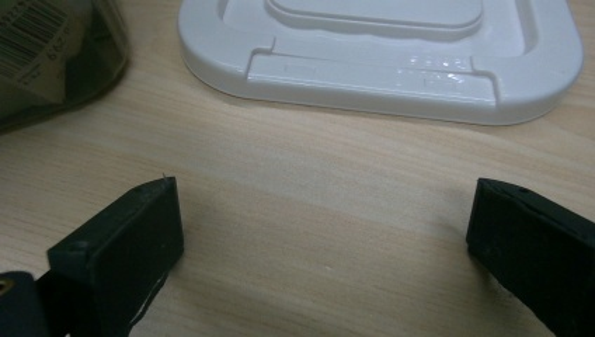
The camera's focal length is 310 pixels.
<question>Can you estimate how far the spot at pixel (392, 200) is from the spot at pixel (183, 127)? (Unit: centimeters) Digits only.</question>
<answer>8.3</answer>
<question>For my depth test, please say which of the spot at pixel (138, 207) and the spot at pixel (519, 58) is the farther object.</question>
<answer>spot at pixel (519, 58)</answer>
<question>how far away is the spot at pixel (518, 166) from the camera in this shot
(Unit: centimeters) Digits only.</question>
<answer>10.9</answer>
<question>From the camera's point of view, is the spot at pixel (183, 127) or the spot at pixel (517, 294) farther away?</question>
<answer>spot at pixel (183, 127)</answer>
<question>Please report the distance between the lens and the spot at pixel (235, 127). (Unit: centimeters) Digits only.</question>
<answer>11.8</answer>
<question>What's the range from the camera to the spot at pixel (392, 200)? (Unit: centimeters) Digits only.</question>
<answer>10.4</answer>
